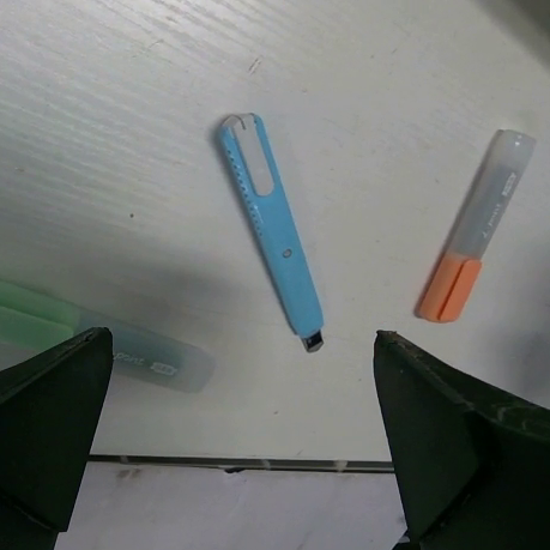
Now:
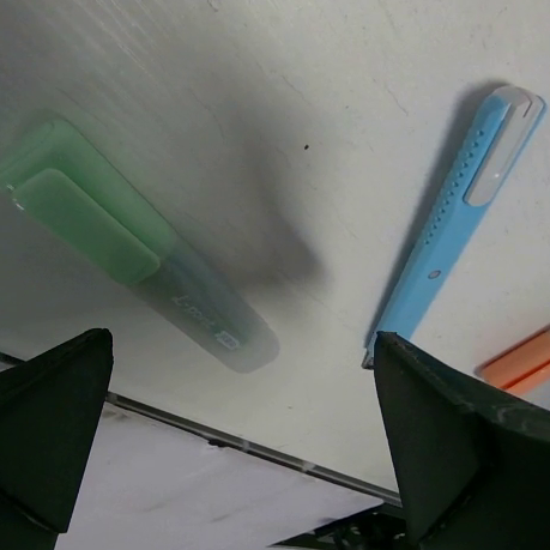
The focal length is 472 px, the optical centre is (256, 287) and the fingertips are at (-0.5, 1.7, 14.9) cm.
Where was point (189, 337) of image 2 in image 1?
[131, 377]
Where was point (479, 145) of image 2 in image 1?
[234, 158]
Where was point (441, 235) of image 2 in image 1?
[264, 224]
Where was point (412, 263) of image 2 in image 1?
[266, 252]
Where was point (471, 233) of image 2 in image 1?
[289, 212]
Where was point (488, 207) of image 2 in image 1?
[283, 191]
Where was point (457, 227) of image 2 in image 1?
[270, 213]
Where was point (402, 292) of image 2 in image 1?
[278, 277]
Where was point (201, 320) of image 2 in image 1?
[132, 361]
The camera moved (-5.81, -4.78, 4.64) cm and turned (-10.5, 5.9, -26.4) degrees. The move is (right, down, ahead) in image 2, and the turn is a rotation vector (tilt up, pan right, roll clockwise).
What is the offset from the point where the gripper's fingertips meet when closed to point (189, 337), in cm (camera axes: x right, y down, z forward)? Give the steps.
In image 1: (131, 377)
Lens distortion: small
Without the rotation = (131, 377) rotated by (10.5, -5.9, 26.4) degrees = (72, 216)
Parallax in y = 216 - 337 = -121 px
Pixels from centre = 216 - 287 = -71 px
Depth = (focal length × move down - pixels from centre × move ahead) / parallax = (472 × (-4.78) - (-71) × 4.64) / (-121) = (-2256.16 - (-329.44)) / (-121) = -1926.72 / (-121) = 15.9 cm
Right of the camera = (x - centre x) × depth / focal length = (189 - 256) × 15.9 / 472 = -2.3 cm
Down from the camera = (y - centre y) × depth / focal length = (337 - 287) × 15.9 / 472 = 1.7 cm
From the fingertips = (right, down, depth) - fingertips = (-2.3, 1.7, 15.9) - (-0.5, 1.7, 14.9) = (-1.8, 0.0, 1.0) cm
Is that point where the fingertips would close? maybe
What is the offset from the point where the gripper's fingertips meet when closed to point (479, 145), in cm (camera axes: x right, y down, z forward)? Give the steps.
In image 1: (234, 158)
Lens distortion: small
Without the rotation = (234, 158) rotated by (10.5, -5.9, 26.4) degrees = (268, 54)
Parallax in x = 268 - 479 = -211 px
Pixels from centre = 268 - 256 = 12 px
Depth = (focal length × move right - pixels from centre × move ahead) / parallax = (472 × (-5.81) - 12 × 4.64) / (-211) = (-2742.32 - 55.68) / (-211) = -2798 / (-211) = 13.3 cm
Right of the camera = (x - centre x) × depth / focal length = (479 - 256) × 13.3 / 472 = 6.3 cm
Down from the camera = (y - centre y) × depth / focal length = (145 - 287) × 13.3 / 472 = -4.0 cm
From the fingertips = (right, down, depth) - fingertips = (6.3, -4.0, 13.3) - (-0.5, 1.7, 14.9) = (6.8, -5.7, -1.6) cm
Is that point where the fingertips would close? no
